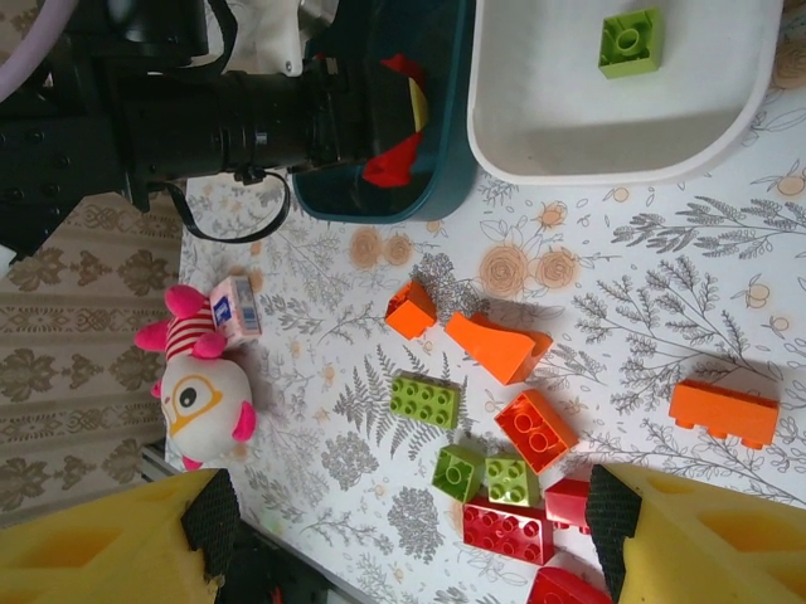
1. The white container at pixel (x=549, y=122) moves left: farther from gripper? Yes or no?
no
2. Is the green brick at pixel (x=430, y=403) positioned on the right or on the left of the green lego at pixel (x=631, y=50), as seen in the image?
left
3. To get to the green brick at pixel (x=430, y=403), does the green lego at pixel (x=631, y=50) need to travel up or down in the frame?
down
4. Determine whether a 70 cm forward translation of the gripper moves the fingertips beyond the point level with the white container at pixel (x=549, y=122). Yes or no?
yes
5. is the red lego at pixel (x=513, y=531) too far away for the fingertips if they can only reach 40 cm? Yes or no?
no
